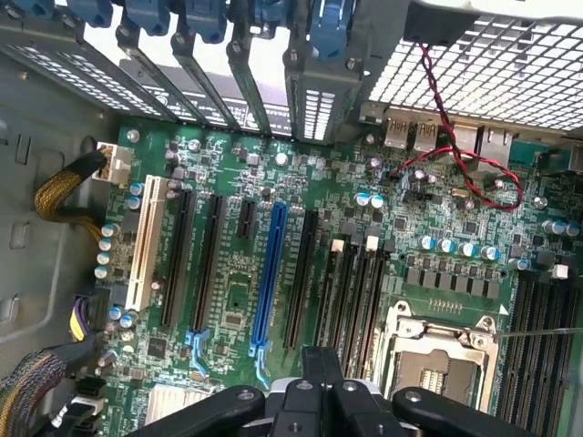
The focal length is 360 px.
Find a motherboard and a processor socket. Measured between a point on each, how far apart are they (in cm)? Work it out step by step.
Motherboard: at (251, 248), depth ≈ 23.7 cm
Processor socket: at (444, 359), depth ≈ 23.0 cm
Gap in the image plane ≈ 14.3 cm
Depth gap = 23.7 - 23.0 = 0.7 cm
Distance = √(gap in the image plane² + depth gap²) = √(14.3² + 0.7²) = 14.3 cm
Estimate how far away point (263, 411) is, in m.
0.101
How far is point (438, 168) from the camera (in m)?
0.232
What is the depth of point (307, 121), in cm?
18.6
